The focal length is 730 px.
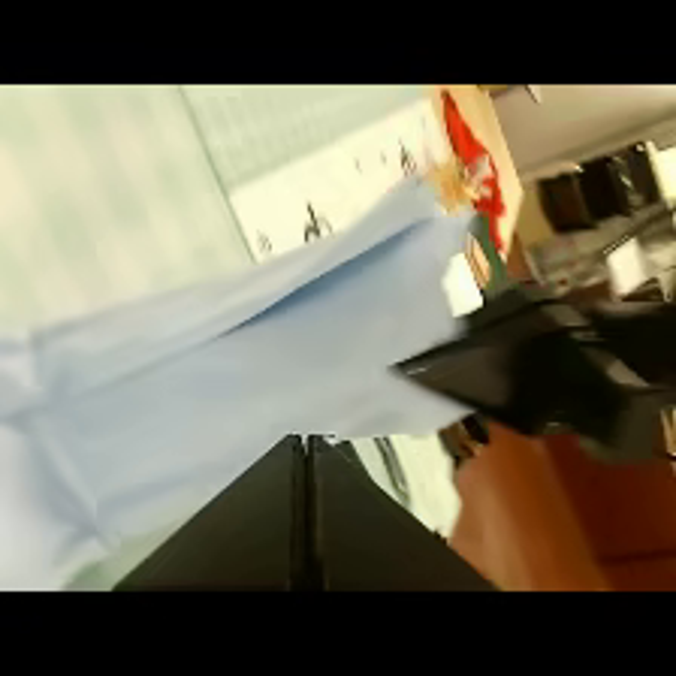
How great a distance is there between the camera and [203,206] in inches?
27.42

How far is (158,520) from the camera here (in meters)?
0.530

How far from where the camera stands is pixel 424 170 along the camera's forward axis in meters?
1.406

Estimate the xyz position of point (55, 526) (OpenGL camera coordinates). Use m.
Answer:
(-0.166, -0.113, -0.464)

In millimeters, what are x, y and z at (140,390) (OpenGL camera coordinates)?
(-129, -30, -537)

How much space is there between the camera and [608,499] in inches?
186.29

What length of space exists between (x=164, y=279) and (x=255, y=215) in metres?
0.198

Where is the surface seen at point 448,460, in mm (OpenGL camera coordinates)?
(198, -165, -1081)

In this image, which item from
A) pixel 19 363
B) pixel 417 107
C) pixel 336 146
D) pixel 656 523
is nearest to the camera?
pixel 19 363

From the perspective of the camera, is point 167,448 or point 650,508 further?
point 650,508

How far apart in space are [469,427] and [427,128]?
2.293ft

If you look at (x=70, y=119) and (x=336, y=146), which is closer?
(x=70, y=119)

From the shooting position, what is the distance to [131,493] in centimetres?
51.6

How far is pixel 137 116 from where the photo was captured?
2.089ft

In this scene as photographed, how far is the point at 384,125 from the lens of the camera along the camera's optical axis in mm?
1274

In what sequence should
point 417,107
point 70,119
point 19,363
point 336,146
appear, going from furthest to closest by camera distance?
1. point 417,107
2. point 336,146
3. point 70,119
4. point 19,363

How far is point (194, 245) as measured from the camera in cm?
66.6

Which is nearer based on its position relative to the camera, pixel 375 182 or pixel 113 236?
pixel 113 236

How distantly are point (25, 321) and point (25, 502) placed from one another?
117 mm

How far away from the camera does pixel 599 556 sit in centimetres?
479.3

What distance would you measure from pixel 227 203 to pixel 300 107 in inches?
11.68

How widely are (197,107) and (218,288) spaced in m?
0.217

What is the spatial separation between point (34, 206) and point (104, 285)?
7.7cm
